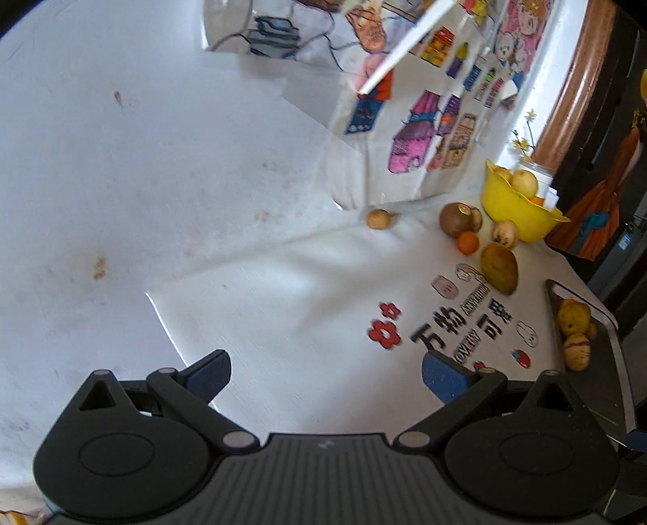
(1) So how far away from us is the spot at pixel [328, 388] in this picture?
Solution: 201 millimeters
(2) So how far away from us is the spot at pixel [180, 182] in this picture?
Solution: 182 millimeters
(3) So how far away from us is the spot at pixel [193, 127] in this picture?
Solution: 161 millimeters
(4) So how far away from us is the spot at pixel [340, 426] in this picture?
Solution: 182 millimeters
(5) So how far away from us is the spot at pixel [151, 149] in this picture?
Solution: 152 millimeters
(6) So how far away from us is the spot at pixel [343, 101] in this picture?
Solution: 223 millimeters
